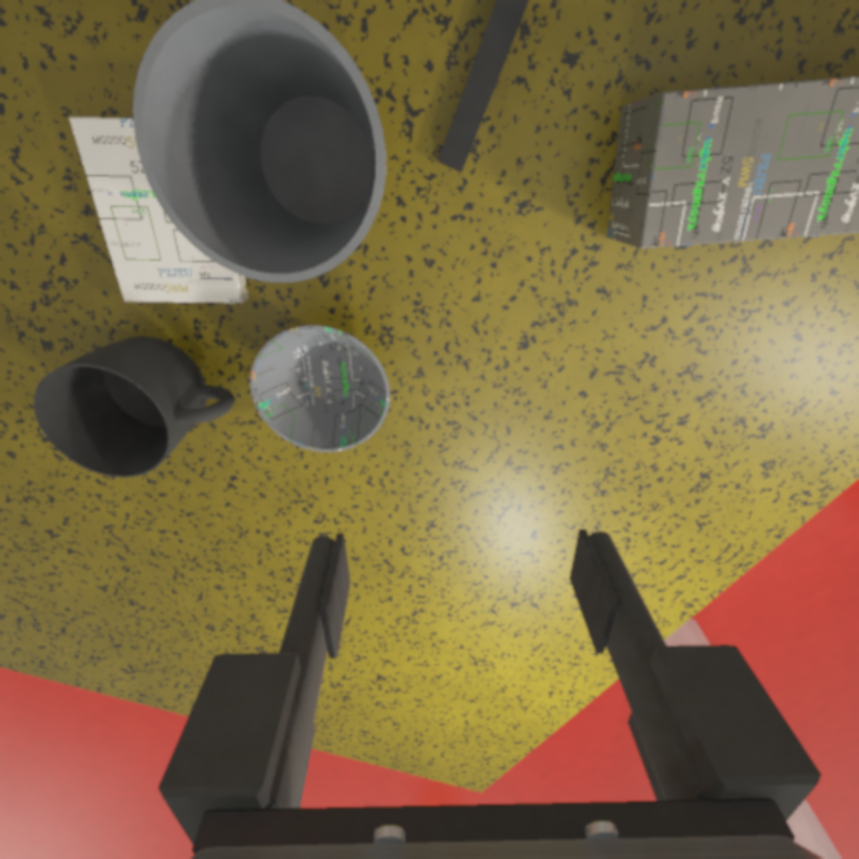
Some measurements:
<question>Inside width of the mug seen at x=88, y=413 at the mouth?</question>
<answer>approximately 0.080 meters</answer>
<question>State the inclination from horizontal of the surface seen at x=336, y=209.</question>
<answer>approximately 0°</answer>
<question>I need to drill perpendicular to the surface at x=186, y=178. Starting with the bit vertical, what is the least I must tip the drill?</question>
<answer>approximately 85°</answer>
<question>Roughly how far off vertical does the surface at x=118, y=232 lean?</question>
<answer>approximately 90°</answer>
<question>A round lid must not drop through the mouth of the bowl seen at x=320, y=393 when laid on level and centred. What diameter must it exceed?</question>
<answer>approximately 0.089 meters</answer>
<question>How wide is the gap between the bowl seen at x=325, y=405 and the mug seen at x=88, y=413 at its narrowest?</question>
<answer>approximately 0.020 meters</answer>
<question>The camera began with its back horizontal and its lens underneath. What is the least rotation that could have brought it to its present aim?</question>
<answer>approximately 29°</answer>
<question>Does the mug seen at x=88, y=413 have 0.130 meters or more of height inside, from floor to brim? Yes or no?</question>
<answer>no</answer>
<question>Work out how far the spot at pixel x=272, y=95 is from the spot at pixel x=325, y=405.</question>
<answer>approximately 0.192 meters</answer>
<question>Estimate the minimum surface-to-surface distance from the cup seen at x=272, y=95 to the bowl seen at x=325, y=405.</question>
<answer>approximately 0.046 meters</answer>
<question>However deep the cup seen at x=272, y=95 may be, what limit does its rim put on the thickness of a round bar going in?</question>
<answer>approximately 0.091 meters</answer>
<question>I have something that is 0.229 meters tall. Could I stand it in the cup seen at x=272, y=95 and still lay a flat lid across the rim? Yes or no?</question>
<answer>no</answer>
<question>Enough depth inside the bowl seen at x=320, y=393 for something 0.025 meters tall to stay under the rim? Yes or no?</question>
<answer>yes</answer>
